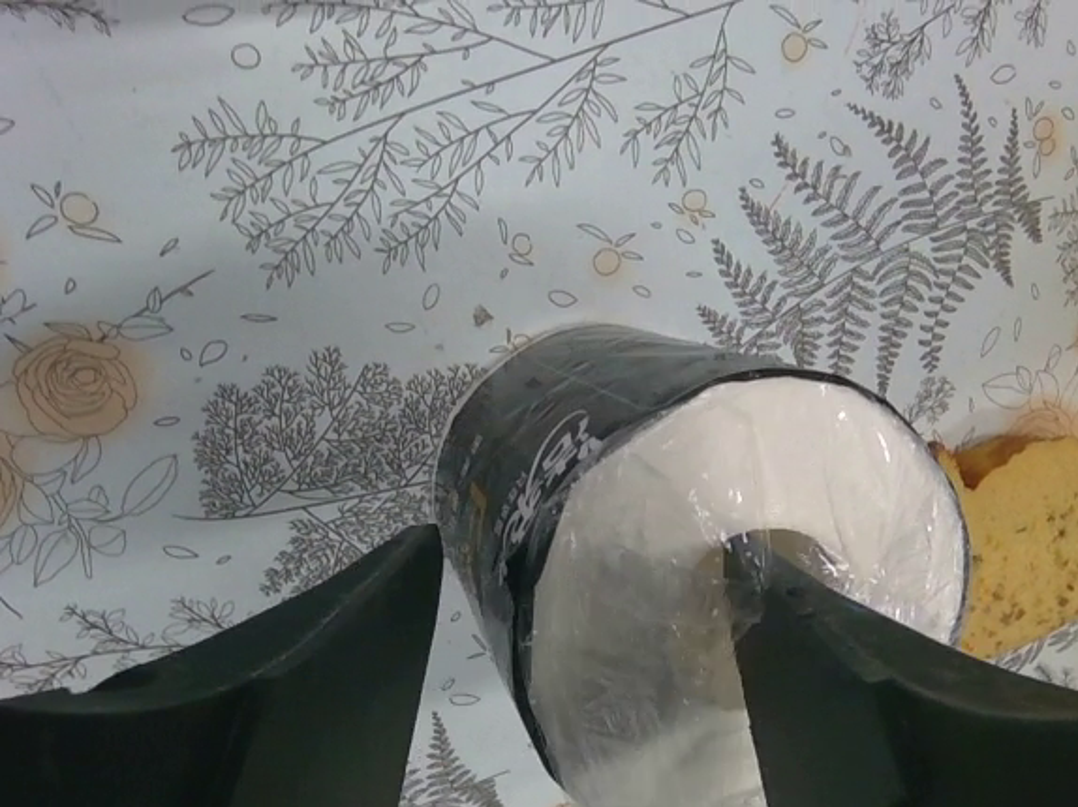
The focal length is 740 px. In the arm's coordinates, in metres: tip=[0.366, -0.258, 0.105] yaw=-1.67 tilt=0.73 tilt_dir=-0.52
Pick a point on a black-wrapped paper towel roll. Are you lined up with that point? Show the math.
Black-wrapped paper towel roll: pixel (603, 460)
Going straight down, the gripper lands at: (579, 546)
Gap right in the picture ≈ -0.003 m
Gap up in the picture ≈ 0.023 m
Picture right, in the arm's axes = (cos(yaw), sin(yaw)) = (cos(-1.67), sin(-1.67)) = (-0.099, -0.995)
Picture up, in the arm's axes = (-sin(yaw), cos(yaw)) = (0.995, -0.099)
Move = gap right * picture right + gap up * picture up = -0.003 * (-0.099, -0.995) + 0.023 * (0.995, -0.099) = (0.023, 0.001) m
Goal = tip + move = (0.366, -0.258) + (0.023, 0.001) = (0.389, -0.257) m
Distance to move = sqrt(0.023^2 + 0.001^2) = 0.023 m
Lined up (within 0.02 m)? 0.023 >= 0.02, so no
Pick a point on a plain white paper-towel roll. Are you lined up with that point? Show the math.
Plain white paper-towel roll: pixel (808, 458)
Going straight down, the gripper lands at: (579, 546)
Gap right in the picture ≈ 0.035 m
Gap up in the picture ≈ 0.022 m
Picture right, in the arm's axes = (cos(yaw), sin(yaw)) = (cos(-1.67), sin(-1.67)) = (-0.099, -0.995)
Picture up, in the arm's axes = (-sin(yaw), cos(yaw)) = (0.995, -0.099)
Move = gap right * picture right + gap up * picture up = 0.035 * (-0.099, -0.995) + 0.022 * (0.995, -0.099) = (0.018, -0.037) m
Goal = tip + move = (0.366, -0.258) + (0.018, -0.037) = (0.384, -0.295) m
Distance to move = sqrt(0.018^2 + (-0.037)^2) = 0.041 m
Lined up (within 0.02 m)? 0.041 >= 0.02, so no
